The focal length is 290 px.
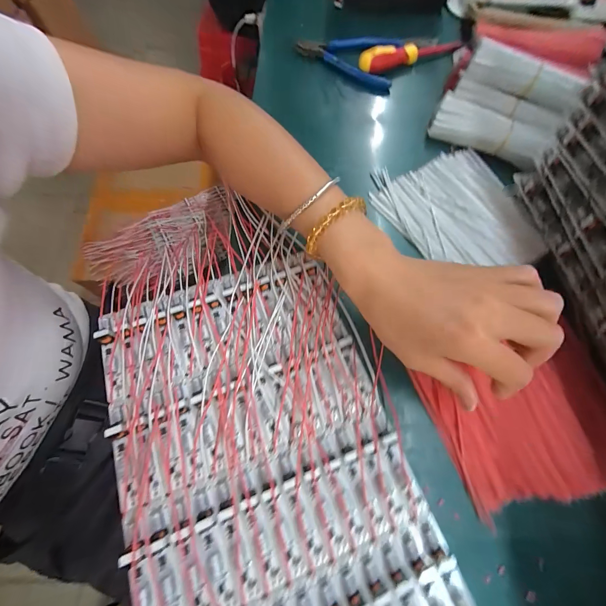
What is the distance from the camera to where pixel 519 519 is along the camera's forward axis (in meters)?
0.204

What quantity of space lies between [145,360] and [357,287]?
0.588ft

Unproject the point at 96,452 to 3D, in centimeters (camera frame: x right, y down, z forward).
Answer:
(-21.8, 15.7, 30.4)

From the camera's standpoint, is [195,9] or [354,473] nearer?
[354,473]

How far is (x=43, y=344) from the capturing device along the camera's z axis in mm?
214

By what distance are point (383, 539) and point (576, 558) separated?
0.435 feet

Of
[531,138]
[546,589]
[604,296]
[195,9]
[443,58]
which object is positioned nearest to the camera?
[546,589]

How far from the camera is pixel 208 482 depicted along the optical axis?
0.203 meters

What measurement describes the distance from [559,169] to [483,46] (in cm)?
15.2

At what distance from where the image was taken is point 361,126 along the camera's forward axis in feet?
1.174

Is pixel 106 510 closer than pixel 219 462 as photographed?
No

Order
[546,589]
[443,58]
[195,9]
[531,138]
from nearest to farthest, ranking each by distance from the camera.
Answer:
[546,589] → [531,138] → [443,58] → [195,9]

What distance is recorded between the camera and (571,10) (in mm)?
374

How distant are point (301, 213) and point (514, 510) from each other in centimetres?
26.1

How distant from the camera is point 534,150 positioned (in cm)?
30.8

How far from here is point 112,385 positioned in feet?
0.745

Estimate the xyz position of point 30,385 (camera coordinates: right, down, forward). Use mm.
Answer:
(-197, 59, 208)

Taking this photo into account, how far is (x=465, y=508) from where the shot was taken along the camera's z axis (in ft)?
0.659

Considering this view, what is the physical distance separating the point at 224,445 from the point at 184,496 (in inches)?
1.57

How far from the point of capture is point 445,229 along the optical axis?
0.286 m

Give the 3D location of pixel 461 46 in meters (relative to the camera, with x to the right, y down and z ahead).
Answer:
(0.210, -0.340, 0.383)

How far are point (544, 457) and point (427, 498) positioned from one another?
0.088 meters

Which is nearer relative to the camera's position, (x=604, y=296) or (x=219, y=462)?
(x=219, y=462)
